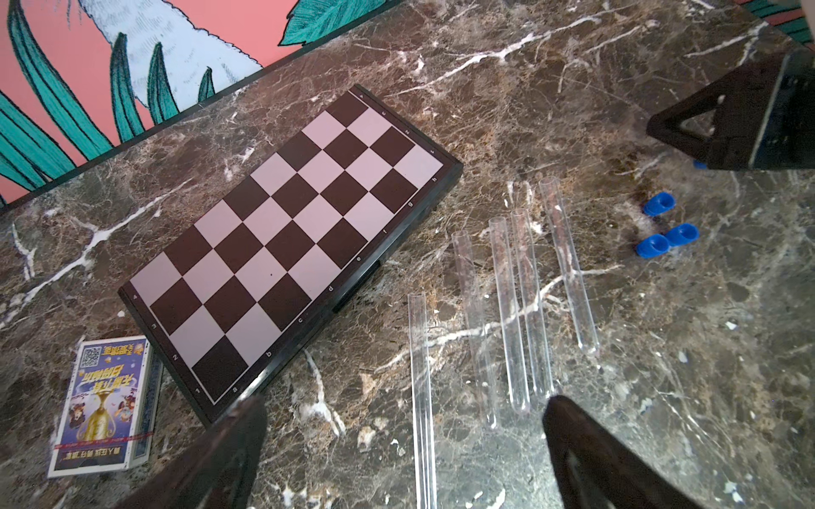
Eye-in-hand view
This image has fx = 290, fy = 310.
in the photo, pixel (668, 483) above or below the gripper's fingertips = Below
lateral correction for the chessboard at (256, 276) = Left
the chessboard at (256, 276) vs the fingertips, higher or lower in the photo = Higher
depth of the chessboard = 24 centimetres
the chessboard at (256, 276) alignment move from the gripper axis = 12 centimetres to the left; 4 centimetres down
